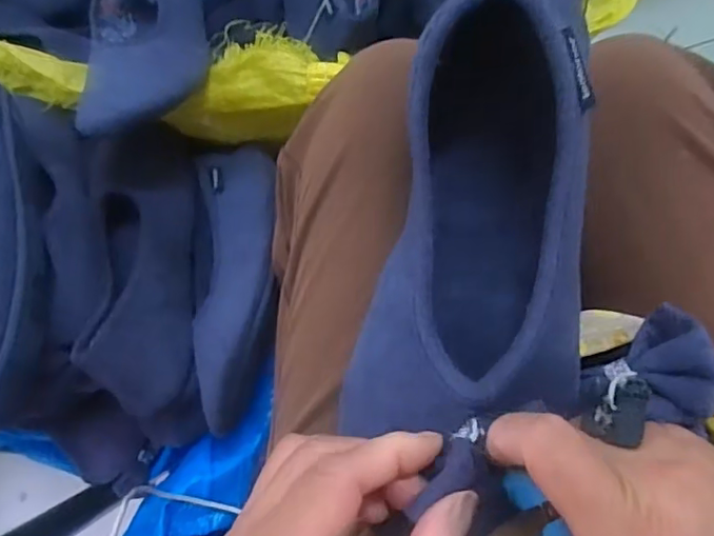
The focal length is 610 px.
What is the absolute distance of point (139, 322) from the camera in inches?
17.42

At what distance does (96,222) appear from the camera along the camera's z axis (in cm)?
49.3

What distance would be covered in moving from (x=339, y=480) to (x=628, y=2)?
0.46 m

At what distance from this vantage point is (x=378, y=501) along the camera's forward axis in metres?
0.25

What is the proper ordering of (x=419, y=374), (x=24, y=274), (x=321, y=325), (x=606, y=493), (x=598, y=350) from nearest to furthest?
(x=606, y=493)
(x=419, y=374)
(x=598, y=350)
(x=321, y=325)
(x=24, y=274)

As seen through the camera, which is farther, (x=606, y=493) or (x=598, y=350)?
(x=598, y=350)

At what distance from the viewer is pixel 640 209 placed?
0.32 metres

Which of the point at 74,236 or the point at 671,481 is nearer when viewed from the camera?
the point at 671,481

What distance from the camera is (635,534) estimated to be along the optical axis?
0.639ft

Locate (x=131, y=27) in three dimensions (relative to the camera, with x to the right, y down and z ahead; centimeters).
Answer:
(-22.0, -23.4, 58.5)

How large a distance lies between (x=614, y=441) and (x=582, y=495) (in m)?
0.03

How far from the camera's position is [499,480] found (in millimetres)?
244

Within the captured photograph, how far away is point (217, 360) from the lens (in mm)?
416

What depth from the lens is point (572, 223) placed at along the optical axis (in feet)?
0.81

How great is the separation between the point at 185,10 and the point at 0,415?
348mm

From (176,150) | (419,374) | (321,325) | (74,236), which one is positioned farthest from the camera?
(176,150)

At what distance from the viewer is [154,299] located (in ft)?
1.50

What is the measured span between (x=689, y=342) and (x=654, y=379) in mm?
22

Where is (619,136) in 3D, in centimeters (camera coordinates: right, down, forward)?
(13.8, -6.9, 32.2)

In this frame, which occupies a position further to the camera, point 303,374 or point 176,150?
point 176,150

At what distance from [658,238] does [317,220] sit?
0.574 feet

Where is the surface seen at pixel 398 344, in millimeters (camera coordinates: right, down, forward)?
(18, 33, 260)

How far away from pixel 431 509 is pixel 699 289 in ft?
0.59
